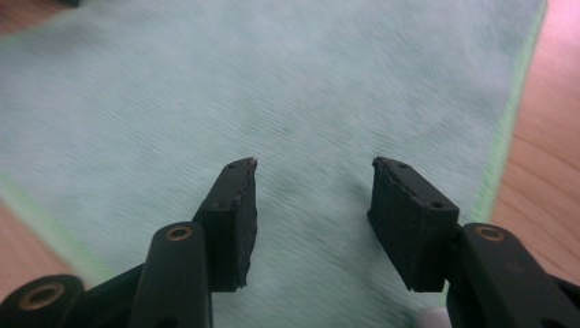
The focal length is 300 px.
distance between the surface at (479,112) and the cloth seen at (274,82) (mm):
97
